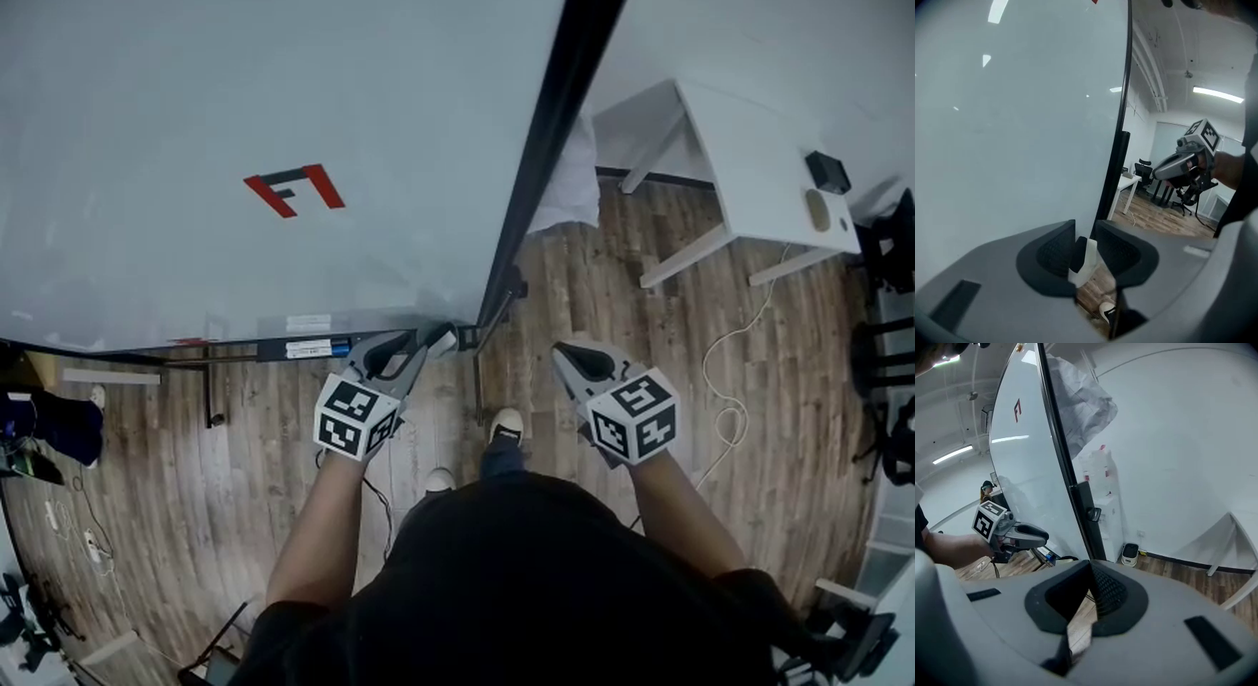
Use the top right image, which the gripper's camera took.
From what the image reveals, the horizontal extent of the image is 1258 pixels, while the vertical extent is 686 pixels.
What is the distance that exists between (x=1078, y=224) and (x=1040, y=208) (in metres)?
0.099

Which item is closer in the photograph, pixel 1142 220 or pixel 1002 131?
pixel 1002 131

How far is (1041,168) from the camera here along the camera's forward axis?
9.3 centimetres

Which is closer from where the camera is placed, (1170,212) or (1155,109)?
(1170,212)

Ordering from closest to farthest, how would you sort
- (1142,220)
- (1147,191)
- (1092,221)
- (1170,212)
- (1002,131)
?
1. (1002,131)
2. (1092,221)
3. (1142,220)
4. (1170,212)
5. (1147,191)

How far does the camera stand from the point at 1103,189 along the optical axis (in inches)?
8.12

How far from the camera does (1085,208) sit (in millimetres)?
175

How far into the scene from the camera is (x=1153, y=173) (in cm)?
21.6

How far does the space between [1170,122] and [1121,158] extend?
12.331ft

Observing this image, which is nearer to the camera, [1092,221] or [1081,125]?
[1081,125]

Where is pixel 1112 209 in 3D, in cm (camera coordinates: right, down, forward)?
(32.3, 47.3, 120.2)

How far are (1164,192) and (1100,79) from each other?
317.4 cm

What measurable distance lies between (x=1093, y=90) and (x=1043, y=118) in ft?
0.251

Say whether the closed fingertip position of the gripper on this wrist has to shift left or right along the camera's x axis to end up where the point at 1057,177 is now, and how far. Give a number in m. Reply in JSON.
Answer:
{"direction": "left", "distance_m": 0.037}

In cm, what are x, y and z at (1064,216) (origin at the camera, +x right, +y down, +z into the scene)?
(-3.2, 6.7, 14.0)

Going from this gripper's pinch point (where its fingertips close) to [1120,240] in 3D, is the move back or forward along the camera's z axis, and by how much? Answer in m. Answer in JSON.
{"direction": "back", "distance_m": 0.046}

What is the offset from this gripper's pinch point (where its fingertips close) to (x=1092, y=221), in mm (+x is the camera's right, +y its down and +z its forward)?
(9, 60, 104)

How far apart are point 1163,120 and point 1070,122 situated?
390.8 cm

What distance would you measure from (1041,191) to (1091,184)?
8.5 centimetres

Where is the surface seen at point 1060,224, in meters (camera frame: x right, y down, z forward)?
(-0.025, 0.053, 0.091)

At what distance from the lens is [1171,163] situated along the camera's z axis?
0.632 feet

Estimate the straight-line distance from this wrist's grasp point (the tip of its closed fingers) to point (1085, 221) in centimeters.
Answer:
9.5

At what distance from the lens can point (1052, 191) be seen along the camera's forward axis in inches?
4.39

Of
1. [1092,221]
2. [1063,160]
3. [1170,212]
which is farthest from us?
[1170,212]

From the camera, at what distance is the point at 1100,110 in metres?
0.127

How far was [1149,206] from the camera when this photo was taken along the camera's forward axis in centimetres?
222.0

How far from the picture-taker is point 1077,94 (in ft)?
0.308
